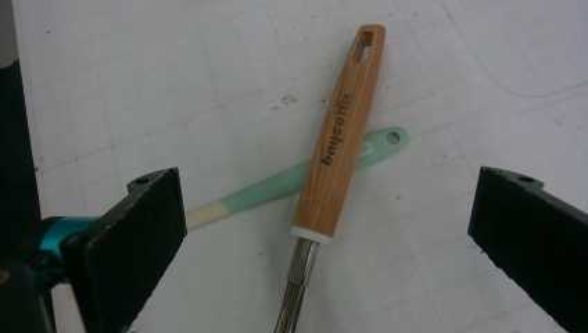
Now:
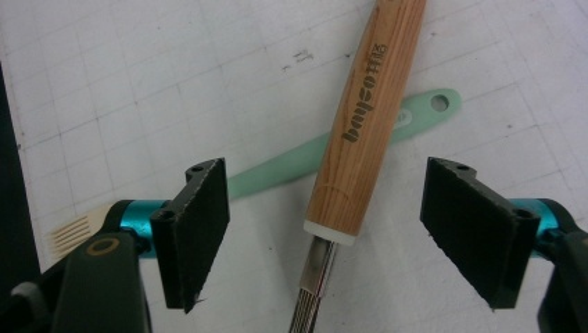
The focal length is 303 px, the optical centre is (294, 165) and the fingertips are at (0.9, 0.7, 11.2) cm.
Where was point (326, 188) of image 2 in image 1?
[308, 200]
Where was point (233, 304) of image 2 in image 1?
[229, 304]
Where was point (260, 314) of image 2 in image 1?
[252, 310]
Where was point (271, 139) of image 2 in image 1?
[263, 164]
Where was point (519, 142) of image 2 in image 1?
[451, 167]
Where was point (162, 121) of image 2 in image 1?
[171, 149]
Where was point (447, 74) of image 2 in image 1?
[398, 116]
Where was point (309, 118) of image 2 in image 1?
[294, 148]
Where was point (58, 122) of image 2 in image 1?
[76, 149]
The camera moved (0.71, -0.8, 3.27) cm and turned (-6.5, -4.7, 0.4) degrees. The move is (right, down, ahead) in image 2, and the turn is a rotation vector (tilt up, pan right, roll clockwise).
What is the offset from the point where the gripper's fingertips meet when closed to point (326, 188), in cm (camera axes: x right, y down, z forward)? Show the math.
Match in image 1: (308, 200)
Lens distortion: small
With the camera's turn undone = (308, 200) rotated by (6.5, 4.7, -0.4) degrees = (333, 165)
Disparity in y = 165 - 188 = -23 px
Pixels from centre = 165 - 165 = 0 px
Depth = (focal length · move down - pixels from centre · move ahead) / disparity = (303 · (-0.8) - 0 · 3.27) / (-23) = (-242.4 - 0) / (-23) = -242.4 / (-23) = 10.5 cm
Right of the camera = (x - centre x) · depth / focal length = (326 - 294) · 10.5 / 303 = 1.1 cm
Down from the camera = (y - centre y) · depth / focal length = (188 - 165) · 10.5 / 303 = 0.8 cm
From the fingertips = (right, down, depth) - fingertips = (1.1, 0.8, 10.5) - (0.9, 0.7, 11.2) = (0.2, 0.1, -0.7) cm
If I closed now, would that point be between the fingertips? yes
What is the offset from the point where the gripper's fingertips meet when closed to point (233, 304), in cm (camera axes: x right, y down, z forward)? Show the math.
Match in image 1: (229, 304)
Lens distortion: small
With the camera's turn undone = (229, 304) rotated by (6.5, 4.7, -0.4) degrees = (258, 263)
Disparity in y = 263 - 304 = -41 px
Pixels from centre = 263 - 165 = 98 px
Depth = (focal length · move down - pixels from centre · move ahead) / disparity = (303 · (-0.8) - 98 · 3.27) / (-41) = (-242.4 - 320.46) / (-41) = -562.86 / (-41) = 13.7 cm
Right of the camera = (x - centre x) · depth / focal length = (233 - 294) · 13.7 / 303 = -2.8 cm
Down from the camera = (y - centre y) · depth / focal length = (304 - 165) · 13.7 / 303 = 6.3 cm
From the fingertips = (right, down, depth) - fingertips = (-2.8, 6.3, 13.7) - (0.9, 0.7, 11.2) = (-3.7, 5.6, 2.5) cm
If I closed now, would that point be between the fingertips? no
